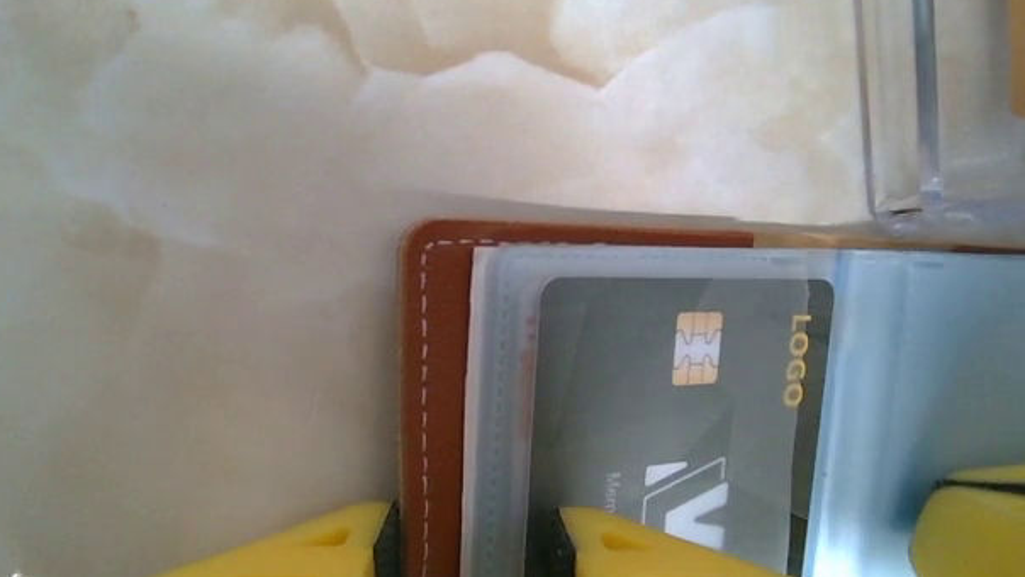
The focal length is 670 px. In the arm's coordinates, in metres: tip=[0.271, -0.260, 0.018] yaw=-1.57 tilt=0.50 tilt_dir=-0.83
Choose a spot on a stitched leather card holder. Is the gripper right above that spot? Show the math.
Stitched leather card holder: pixel (435, 392)
Where the gripper would land: (476, 537)
Gap right in the picture ≈ -0.006 m
Gap up in the picture ≈ 0.022 m
Picture right, in the arm's axes = (cos(yaw), sin(yaw)) = (cos(-1.57), sin(-1.57)) = (0.001, -1.000)
Picture up, in the arm's axes = (-sin(yaw), cos(yaw)) = (1.000, 0.001)
Move = gap right × picture right + gap up × picture up = -0.006 × (0.001, -1.000) + 0.022 × (1.000, 0.001) = (0.022, 0.006) m
Goal = tip + move = (0.271, -0.260) + (0.022, 0.006) = (0.293, -0.254) m
Distance to move = √(0.022² + 0.006²) = 0.023 m
Lined up (within 0.02 m)? 0.023 ≥ 0.02, so no
